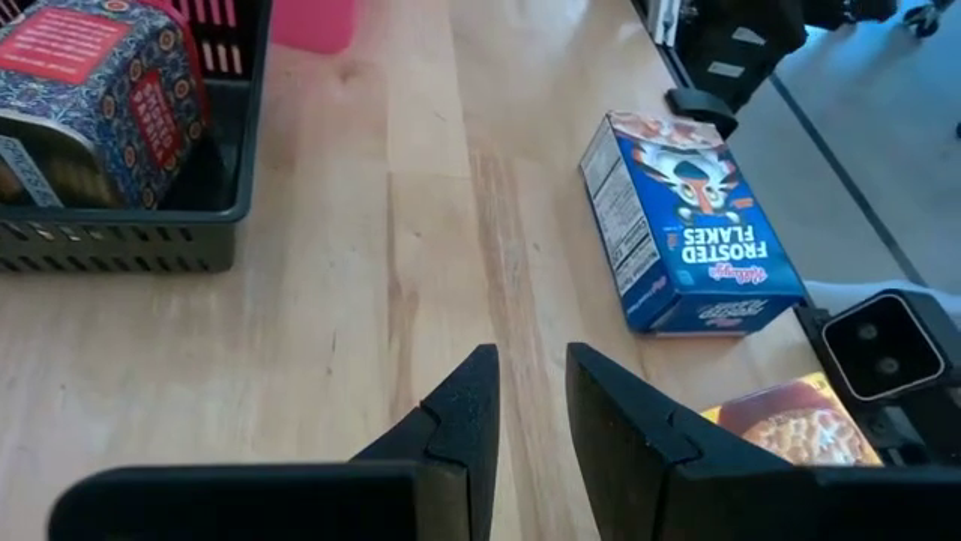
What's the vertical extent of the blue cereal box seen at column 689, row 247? 44mm
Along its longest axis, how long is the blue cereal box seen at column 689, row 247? 122mm
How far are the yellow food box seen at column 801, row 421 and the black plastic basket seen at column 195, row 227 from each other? 230mm
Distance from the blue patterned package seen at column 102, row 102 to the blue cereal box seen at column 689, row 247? 235mm
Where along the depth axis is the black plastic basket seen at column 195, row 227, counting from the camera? 164mm
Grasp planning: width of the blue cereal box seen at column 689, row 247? 81mm
